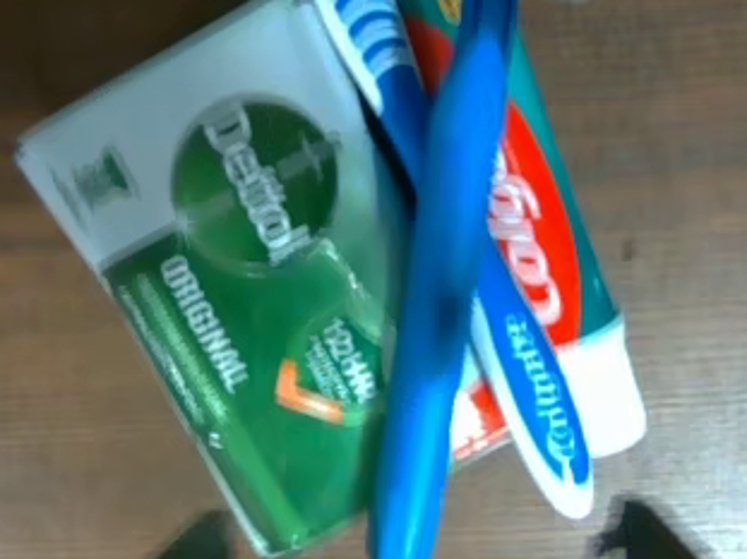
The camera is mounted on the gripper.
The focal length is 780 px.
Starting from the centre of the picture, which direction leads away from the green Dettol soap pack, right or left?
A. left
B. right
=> B
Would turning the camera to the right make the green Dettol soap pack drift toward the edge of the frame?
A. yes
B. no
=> A
